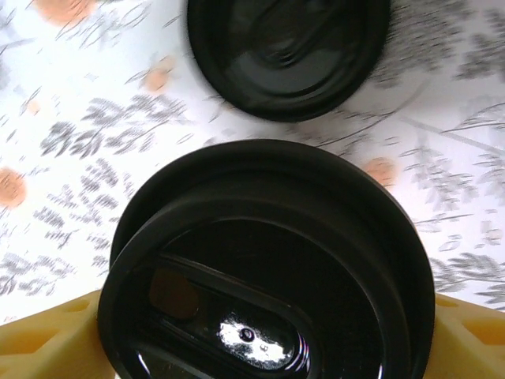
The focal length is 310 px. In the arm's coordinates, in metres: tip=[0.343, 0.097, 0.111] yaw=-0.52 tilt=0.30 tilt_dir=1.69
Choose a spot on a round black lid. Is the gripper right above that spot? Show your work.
Round black lid: pixel (285, 59)
Where the gripper would land: (258, 306)
Gap right in the image: about 0.002 m
Gap up in the image: about 0.085 m
Image right, in the arm's axes = (cos(yaw), sin(yaw)) = (cos(-0.52), sin(-0.52)) = (0.868, -0.497)
Image up, in the arm's axes = (-sin(yaw), cos(yaw)) = (0.497, 0.868)
Move = gap right * image right + gap up * image up = 0.002 * (0.868, -0.497) + 0.085 * (0.497, 0.868) = (0.044, 0.073) m
New position = tip + move = (0.343, 0.097) + (0.044, 0.073) = (0.387, 0.170) m
Length of the move = sqrt(0.044^2 + 0.073^2) = 0.085 m
Lined up (within 0.02 m)? 0.085 >= 0.02, so no
